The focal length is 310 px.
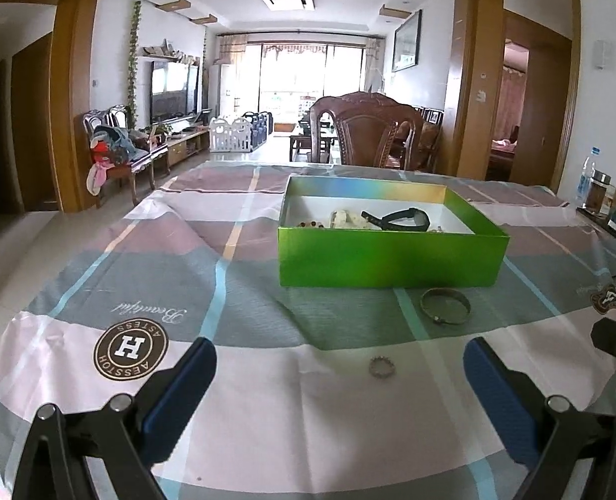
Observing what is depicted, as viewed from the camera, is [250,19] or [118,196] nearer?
[118,196]

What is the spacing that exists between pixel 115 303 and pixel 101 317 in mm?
27

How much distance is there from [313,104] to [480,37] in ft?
5.830

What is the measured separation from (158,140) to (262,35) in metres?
3.308

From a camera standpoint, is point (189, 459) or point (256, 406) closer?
point (189, 459)

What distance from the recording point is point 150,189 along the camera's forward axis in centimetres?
305.0

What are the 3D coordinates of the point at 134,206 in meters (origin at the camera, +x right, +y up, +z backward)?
(-1.710, 0.421, -2.628)

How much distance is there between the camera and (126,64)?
2781mm

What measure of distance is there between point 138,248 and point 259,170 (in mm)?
448

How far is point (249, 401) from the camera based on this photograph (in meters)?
0.208

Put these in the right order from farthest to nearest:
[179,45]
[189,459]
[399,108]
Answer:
[179,45] → [399,108] → [189,459]

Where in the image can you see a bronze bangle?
[446,306]

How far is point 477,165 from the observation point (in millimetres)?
2142

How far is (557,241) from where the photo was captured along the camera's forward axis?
0.483m

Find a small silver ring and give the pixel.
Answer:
[382, 367]

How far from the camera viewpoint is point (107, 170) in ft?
8.097

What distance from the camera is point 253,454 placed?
0.555 feet

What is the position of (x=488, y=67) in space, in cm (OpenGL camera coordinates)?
(136.1, 144.4, -175.5)

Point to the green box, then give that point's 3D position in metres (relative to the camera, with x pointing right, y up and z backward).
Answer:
[391,255], at (0.089, -0.006, -0.318)

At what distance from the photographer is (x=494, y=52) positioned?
1682 mm
